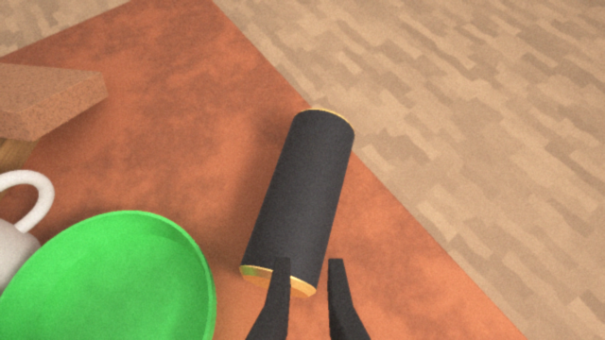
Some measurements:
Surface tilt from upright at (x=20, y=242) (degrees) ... 3
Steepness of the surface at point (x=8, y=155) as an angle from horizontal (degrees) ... 90
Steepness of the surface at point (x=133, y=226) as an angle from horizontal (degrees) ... 73
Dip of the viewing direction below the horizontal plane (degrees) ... 61
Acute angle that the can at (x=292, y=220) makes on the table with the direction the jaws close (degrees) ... 75
